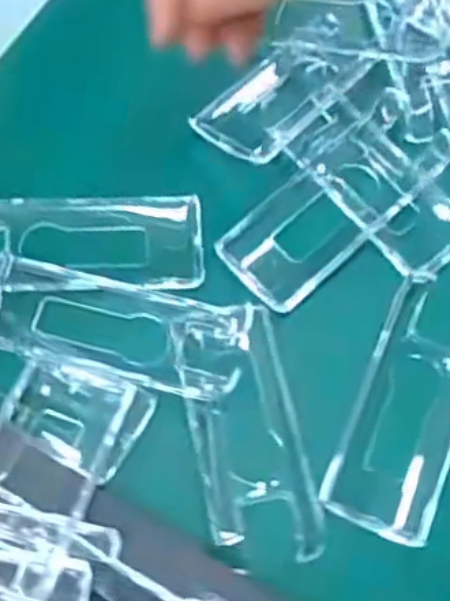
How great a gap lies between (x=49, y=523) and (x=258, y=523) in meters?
0.081

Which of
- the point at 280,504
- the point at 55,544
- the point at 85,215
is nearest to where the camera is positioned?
the point at 55,544

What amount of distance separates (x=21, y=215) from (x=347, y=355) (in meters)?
0.170

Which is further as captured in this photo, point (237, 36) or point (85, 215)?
point (85, 215)

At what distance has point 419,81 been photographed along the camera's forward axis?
15.58 inches

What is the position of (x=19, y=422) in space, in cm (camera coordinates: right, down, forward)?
(-8.3, 4.9, 31.3)

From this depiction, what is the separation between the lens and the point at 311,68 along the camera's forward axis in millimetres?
393

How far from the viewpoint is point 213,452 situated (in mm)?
313

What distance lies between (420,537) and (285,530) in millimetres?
52

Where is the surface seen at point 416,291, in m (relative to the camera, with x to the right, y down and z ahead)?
(0.083, -0.003, 0.350)

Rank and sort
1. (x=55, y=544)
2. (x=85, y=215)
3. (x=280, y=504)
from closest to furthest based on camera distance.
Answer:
(x=55, y=544) < (x=280, y=504) < (x=85, y=215)

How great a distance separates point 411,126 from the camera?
396mm

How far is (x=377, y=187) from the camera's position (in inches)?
14.54

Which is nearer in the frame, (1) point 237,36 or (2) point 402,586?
(1) point 237,36

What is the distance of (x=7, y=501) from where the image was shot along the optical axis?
0.277 metres

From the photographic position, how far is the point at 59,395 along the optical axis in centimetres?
32.7

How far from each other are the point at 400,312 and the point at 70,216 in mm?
151

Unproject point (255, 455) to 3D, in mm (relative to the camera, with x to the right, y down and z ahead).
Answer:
(12, 62, 315)

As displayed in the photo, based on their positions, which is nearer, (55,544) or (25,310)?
(55,544)

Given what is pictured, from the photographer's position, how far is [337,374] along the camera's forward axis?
1.294 feet

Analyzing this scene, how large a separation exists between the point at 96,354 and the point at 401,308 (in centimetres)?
13.4

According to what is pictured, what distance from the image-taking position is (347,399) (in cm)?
39.2
